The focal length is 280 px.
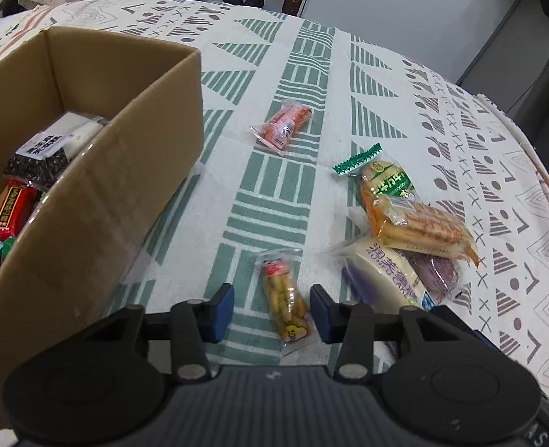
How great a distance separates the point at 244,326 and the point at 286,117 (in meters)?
0.167

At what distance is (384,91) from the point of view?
1.014 feet

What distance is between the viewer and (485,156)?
0.301 metres

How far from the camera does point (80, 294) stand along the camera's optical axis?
9.2 cm

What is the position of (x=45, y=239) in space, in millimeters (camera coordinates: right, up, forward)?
(-71, -5, 64)

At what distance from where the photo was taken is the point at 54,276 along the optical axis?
72 mm

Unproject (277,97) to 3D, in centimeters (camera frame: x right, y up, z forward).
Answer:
(0.3, 12.7, 25.9)

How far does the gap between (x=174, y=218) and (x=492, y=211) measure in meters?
0.337

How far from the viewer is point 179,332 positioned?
0.076 metres

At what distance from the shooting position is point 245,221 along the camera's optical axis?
185 mm

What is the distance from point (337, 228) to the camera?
197 millimetres

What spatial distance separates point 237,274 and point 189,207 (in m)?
0.056

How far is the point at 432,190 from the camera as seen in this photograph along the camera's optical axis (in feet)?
0.791

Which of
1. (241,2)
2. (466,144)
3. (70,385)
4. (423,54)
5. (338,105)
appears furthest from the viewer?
(241,2)

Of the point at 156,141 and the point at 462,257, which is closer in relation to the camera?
the point at 156,141

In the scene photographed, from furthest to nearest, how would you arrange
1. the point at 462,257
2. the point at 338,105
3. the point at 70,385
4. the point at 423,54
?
the point at 423,54, the point at 338,105, the point at 462,257, the point at 70,385

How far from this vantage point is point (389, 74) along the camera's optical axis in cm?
33.7

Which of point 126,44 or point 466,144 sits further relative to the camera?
point 466,144

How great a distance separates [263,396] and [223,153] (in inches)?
7.36

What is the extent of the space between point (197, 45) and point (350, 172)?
0.251 m

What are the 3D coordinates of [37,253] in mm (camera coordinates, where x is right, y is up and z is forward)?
(-73, -9, 61)

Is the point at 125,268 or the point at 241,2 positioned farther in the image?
the point at 241,2

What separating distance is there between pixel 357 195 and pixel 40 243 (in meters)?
0.209
